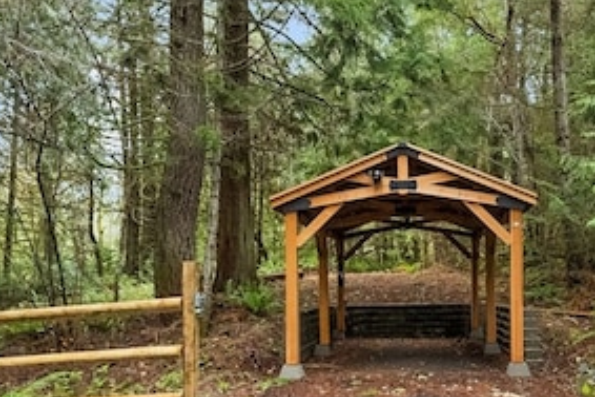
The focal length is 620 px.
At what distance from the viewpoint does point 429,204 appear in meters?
8.78

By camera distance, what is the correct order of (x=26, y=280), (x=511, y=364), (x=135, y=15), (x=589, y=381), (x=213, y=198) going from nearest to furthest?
1. (x=589, y=381)
2. (x=511, y=364)
3. (x=135, y=15)
4. (x=213, y=198)
5. (x=26, y=280)

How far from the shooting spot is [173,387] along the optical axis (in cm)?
665

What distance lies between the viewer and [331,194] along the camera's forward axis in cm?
765

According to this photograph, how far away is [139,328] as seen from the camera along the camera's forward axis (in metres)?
9.13

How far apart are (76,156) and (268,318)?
3655mm

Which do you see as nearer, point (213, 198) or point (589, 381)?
point (589, 381)

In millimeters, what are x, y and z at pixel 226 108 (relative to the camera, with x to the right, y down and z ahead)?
(-924, -1209, 9305)

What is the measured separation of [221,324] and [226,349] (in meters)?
1.33

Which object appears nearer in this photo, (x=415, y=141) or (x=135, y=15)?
(x=135, y=15)

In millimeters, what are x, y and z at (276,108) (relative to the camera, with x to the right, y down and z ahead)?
(-244, -1319, 9939)

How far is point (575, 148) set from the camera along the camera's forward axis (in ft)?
38.7

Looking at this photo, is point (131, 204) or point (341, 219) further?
point (131, 204)

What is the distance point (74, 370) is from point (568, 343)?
6227mm

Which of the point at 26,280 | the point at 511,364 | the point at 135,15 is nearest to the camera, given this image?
the point at 511,364

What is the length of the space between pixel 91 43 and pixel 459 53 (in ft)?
33.9

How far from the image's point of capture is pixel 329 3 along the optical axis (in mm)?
7640

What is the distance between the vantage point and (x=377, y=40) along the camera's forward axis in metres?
9.09

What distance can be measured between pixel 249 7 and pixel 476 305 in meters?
5.82

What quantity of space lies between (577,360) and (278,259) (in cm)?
1534

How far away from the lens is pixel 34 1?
22.1 ft

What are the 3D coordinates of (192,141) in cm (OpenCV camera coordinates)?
(-129, -68, 862)

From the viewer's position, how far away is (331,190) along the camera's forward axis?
765 centimetres
